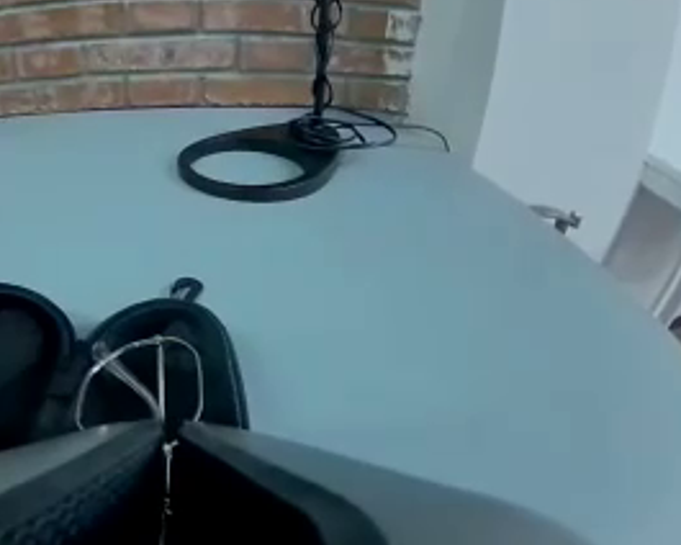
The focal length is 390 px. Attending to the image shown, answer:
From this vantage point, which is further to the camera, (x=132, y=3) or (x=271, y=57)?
(x=271, y=57)

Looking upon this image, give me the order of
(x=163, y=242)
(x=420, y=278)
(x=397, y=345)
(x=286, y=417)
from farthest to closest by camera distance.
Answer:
(x=420, y=278) > (x=163, y=242) > (x=397, y=345) > (x=286, y=417)

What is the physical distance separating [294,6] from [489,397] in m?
0.577

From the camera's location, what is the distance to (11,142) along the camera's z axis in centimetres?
35.4

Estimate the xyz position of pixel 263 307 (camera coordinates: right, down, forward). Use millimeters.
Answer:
(-45, 21, 233)

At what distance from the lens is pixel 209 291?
23.1 centimetres

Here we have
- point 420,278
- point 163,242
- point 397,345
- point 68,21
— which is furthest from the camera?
point 68,21

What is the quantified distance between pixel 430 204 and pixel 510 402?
0.216 m

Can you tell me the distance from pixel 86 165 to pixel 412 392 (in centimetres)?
36.7

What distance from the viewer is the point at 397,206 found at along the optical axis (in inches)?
14.77

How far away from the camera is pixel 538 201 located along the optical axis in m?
0.655

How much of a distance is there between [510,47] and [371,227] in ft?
1.173

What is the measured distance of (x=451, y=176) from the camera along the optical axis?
0.465 m

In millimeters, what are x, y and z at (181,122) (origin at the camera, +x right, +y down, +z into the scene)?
(-211, -214, 486)

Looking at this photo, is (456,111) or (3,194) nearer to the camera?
(3,194)

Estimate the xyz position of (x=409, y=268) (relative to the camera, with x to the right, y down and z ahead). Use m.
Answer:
(0.051, -0.003, 0.300)

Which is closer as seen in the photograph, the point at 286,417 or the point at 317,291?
the point at 286,417

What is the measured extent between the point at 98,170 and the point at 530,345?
0.399 metres

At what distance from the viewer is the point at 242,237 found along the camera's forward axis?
0.284 metres

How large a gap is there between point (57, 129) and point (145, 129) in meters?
0.130

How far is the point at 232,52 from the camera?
533 millimetres

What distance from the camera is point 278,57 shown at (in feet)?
1.857

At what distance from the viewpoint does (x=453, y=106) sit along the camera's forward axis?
585mm
